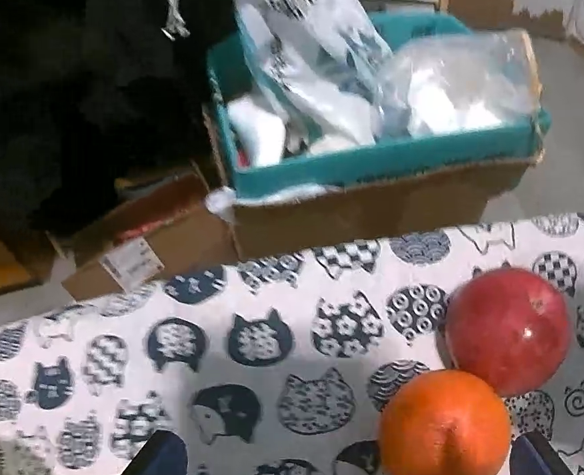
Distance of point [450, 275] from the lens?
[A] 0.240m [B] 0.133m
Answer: [A]
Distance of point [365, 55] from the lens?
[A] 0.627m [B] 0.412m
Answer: [B]
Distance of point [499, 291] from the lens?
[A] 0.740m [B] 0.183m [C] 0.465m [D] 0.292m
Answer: [B]
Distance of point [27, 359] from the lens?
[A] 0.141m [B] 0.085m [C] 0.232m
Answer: [C]
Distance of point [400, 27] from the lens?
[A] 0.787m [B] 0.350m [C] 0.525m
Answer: [C]
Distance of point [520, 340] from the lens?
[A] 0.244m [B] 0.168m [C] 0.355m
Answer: [B]
